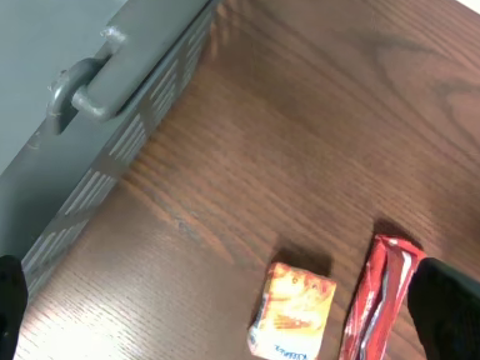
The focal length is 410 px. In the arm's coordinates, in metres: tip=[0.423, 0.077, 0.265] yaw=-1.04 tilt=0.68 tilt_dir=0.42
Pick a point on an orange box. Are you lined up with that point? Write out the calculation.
Orange box: pixel (284, 338)
Spot straight below the gripper: (186, 242)
Gap right in the picture ≈ 0.078 m
Gap up in the picture ≈ -0.073 m
Picture right, in the arm's axes = (cos(yaw), sin(yaw)) = (cos(-1.04), sin(-1.04)) = (0.506, -0.862)
Picture up, in the arm's axes = (-sin(yaw), cos(yaw)) = (0.862, 0.506)
Move = gap right × picture right + gap up × picture up = 0.078 × (0.506, -0.862) + (-0.073) × (0.862, 0.506) = (-0.023, -0.104) m
New position = tip + move = (0.423, 0.077) + (-0.023, -0.104) = (0.400, -0.027) m
Length of the move = √((-0.023)² + (-0.104)²) = 0.107 m
Lined up (within 0.02 m)? 0.107 ≥ 0.02, so no
